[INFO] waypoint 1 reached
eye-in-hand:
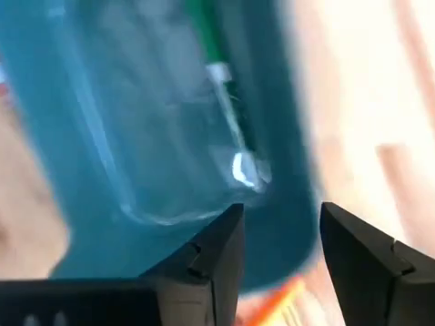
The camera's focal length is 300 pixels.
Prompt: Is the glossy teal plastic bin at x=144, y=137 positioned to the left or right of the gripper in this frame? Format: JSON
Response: {"value": "left"}

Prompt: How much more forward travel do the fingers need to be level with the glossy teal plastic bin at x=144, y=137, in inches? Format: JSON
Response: {"value_in": 4.1}

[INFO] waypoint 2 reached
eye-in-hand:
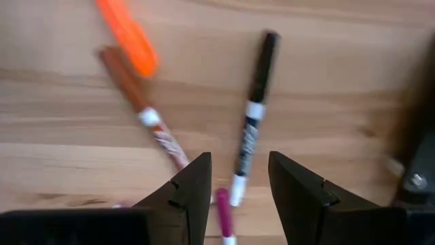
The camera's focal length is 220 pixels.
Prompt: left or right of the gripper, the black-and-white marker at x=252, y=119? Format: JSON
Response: {"value": "right"}

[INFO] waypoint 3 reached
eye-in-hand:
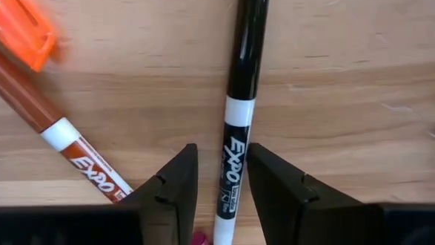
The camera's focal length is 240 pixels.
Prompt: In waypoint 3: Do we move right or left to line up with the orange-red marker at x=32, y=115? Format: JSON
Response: {"value": "left"}

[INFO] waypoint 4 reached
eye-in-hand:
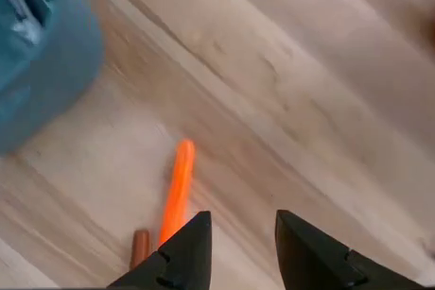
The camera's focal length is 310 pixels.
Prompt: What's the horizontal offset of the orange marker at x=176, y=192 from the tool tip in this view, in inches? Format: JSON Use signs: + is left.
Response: {"left_in": 1.4}

